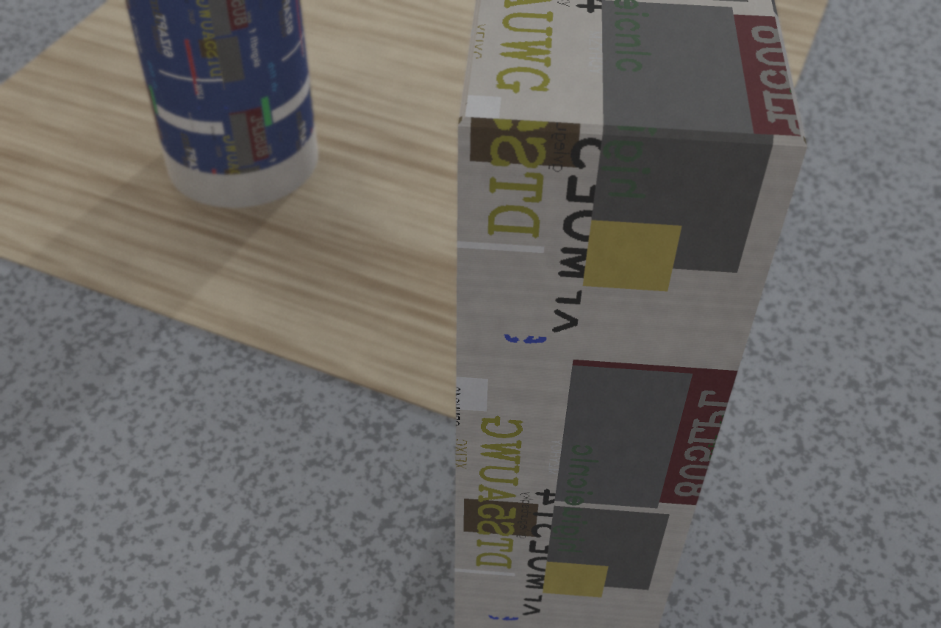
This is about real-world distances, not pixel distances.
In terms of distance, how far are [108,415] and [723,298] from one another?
0.224m

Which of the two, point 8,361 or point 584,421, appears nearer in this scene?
point 584,421

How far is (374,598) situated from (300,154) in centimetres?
16.8

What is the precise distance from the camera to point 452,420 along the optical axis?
312 millimetres

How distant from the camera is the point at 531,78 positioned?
127 millimetres

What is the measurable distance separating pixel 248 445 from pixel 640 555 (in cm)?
15.1

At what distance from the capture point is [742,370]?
32.7 cm

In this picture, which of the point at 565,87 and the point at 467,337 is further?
the point at 467,337

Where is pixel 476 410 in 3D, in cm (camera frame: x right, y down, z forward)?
(0.1, 1.5, 16.0)

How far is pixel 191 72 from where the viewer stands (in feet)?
1.090

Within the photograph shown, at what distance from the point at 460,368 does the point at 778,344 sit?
0.206 metres

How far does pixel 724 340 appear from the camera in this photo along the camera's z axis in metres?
0.145

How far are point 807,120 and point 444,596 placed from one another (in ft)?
0.814

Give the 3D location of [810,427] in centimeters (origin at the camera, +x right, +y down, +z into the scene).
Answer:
(10.0, 3.4, 31.2)

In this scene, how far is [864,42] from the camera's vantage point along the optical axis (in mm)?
453

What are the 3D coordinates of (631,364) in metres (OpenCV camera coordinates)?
(0.023, 0.007, 0.150)

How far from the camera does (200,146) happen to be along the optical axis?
354mm

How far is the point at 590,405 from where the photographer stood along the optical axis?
0.157 meters

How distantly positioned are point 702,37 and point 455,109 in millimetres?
286

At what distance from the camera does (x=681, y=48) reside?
0.132m

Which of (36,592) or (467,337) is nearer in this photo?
(467,337)

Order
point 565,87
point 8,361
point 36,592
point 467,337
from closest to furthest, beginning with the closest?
point 565,87
point 467,337
point 36,592
point 8,361

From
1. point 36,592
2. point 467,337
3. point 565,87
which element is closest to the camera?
point 565,87
